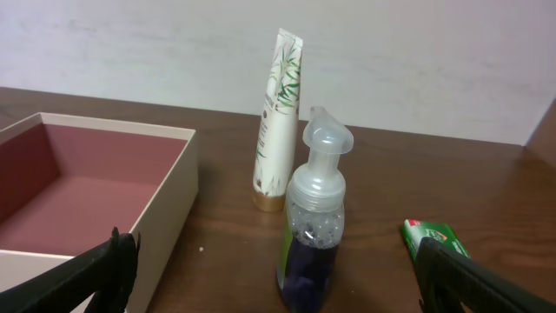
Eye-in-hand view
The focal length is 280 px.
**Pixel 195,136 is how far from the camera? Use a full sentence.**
From the viewpoint of this photo, pixel 195,136 is 330 mm away.

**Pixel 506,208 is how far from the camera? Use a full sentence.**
From the viewpoint of this photo, pixel 506,208 is 420 mm away.

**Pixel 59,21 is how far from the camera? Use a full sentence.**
From the viewpoint of this photo, pixel 59,21 is 541 mm away.

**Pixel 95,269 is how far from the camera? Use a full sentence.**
From the viewpoint of this photo, pixel 95,269 is 74 mm away.

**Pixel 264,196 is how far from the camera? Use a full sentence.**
From the viewpoint of this photo, pixel 264,196 is 347 mm away.

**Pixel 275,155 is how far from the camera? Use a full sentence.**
From the viewpoint of this photo, pixel 275,155 is 320 mm away.

